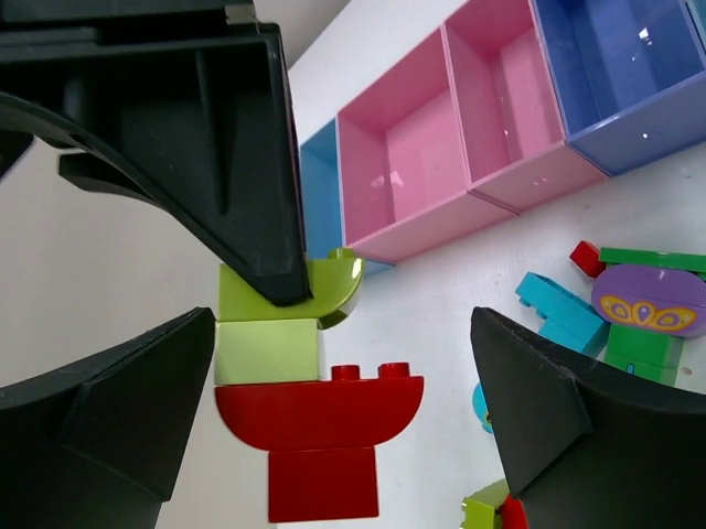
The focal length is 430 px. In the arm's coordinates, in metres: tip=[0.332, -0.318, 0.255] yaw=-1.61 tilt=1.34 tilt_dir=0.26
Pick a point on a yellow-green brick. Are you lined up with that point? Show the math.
Yellow-green brick: at (270, 352)
Where the gripper would land if lowered vertically: (339, 317)
Gap right in the picture ≈ 0.004 m
Gap up in the picture ≈ -0.014 m
Picture right, in the arm's axes = (cos(yaw), sin(yaw)) = (cos(-1.61), sin(-1.61)) = (-0.039, -0.999)
Picture up, in the arm's axes = (-sin(yaw), cos(yaw)) = (0.999, -0.039)
Move = gap right × picture right + gap up × picture up = 0.004 × (-0.039, -0.999) + (-0.014) × (0.999, -0.039) = (-0.014, -0.003) m
New position = tip + move = (0.332, -0.318) + (-0.014, -0.003) = (0.318, -0.321) m
Distance to move = √((-0.014)² + (-0.003)²) = 0.014 m
Lined up (within 0.02 m)? 0.014 < 0.02, so yes
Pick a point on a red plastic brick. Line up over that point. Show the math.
Red plastic brick: at (314, 484)
Where the gripper would land if lowered vertically: (339, 317)
Gap right in the picture ≈ 0.013 m (measured parallel to the ground, though from here the point appears left of the landing spot)
Gap up in the picture ≈ -0.050 m
Picture right, in the arm's axes = (cos(yaw), sin(yaw)) = (cos(-1.61), sin(-1.61)) = (-0.039, -0.999)
Picture up, in the arm's axes = (-sin(yaw), cos(yaw)) = (0.999, -0.039)
Move = gap right × picture right + gap up × picture up = 0.013 × (-0.039, -0.999) + (-0.050) × (0.999, -0.039) = (-0.050, -0.011) m
New position = tip + move = (0.332, -0.318) + (-0.050, -0.011) = (0.282, -0.329) m
Distance to move = √((-0.050)² + (-0.011)²) = 0.051 m
Lined up to begin with (within 0.02 m)? 0.051 ≥ 0.02, so no
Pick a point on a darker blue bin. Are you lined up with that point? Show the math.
Darker blue bin: at (626, 57)
Where the gripper would land if lowered vertically: (339, 317)
Gap right in the picture ≈ 0.047 m
Gap up in the picture ≈ 0.215 m
Picture right, in the arm's axes = (cos(yaw), sin(yaw)) = (cos(-1.61), sin(-1.61)) = (-0.039, -0.999)
Picture up, in the arm's axes = (-sin(yaw), cos(yaw)) = (0.999, -0.039)
Move = gap right × picture right + gap up × picture up = 0.047 × (-0.039, -0.999) + 0.215 × (0.999, -0.039) = (0.213, -0.055) m
New position = tip + move = (0.332, -0.318) + (0.213, -0.055) = (0.545, -0.373) m
Distance to move = √(0.213² + (-0.055)²) = 0.220 m
Lined up (within 0.02 m)? 0.220 ≥ 0.02, so no
